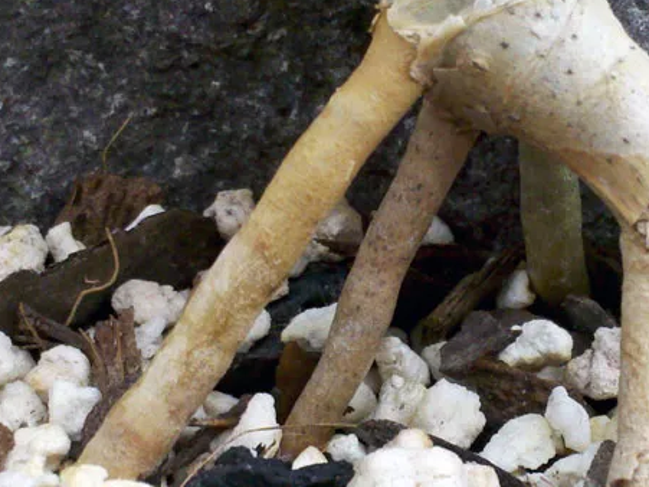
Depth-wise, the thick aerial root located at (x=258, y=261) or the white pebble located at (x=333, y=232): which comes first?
thick aerial root
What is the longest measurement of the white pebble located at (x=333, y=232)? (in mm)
13
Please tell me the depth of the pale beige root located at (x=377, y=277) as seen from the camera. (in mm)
194
